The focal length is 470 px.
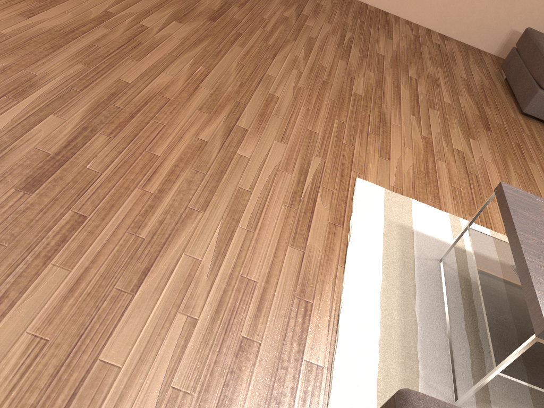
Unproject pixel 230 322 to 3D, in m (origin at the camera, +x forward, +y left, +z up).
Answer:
(1.83, 0.16, -0.46)

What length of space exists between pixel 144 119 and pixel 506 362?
2.11 m

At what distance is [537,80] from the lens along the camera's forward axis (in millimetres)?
4536

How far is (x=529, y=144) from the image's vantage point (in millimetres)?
4143

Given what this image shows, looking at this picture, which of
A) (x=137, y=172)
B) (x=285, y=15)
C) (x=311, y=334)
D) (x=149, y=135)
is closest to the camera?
(x=311, y=334)

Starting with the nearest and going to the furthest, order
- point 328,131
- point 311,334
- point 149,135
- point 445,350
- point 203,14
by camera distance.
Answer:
point 311,334, point 445,350, point 149,135, point 328,131, point 203,14

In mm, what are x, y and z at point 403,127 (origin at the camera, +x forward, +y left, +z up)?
(3616, -1009, 585)

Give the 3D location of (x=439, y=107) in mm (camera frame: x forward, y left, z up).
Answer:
(4148, -1476, 849)

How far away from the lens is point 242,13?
4385mm

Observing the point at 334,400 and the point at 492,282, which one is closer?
the point at 334,400

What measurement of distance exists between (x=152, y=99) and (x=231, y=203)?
0.95m

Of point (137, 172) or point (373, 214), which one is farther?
point (373, 214)

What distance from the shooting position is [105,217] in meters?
2.04

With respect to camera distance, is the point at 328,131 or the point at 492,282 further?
the point at 328,131

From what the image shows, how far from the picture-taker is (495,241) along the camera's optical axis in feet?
7.63

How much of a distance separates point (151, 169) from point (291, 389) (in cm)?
126

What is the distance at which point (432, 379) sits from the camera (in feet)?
6.29

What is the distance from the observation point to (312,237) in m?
2.35

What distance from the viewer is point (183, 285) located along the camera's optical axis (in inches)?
74.6

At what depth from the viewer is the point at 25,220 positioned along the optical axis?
6.23 ft

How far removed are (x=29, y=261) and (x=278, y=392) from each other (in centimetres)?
104

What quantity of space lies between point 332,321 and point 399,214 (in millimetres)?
967

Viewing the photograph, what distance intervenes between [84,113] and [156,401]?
5.38ft
